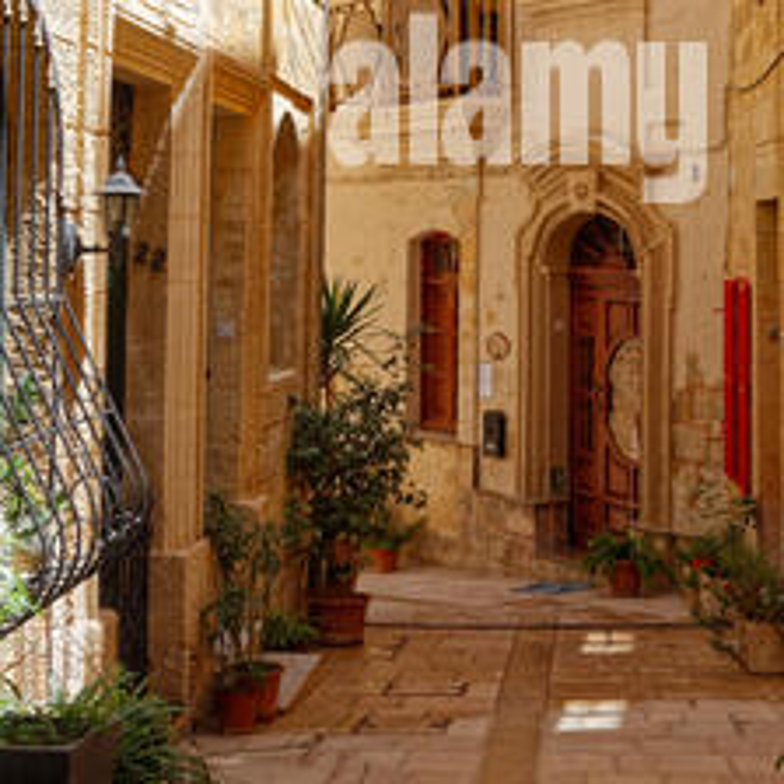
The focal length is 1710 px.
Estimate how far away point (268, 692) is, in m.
8.262
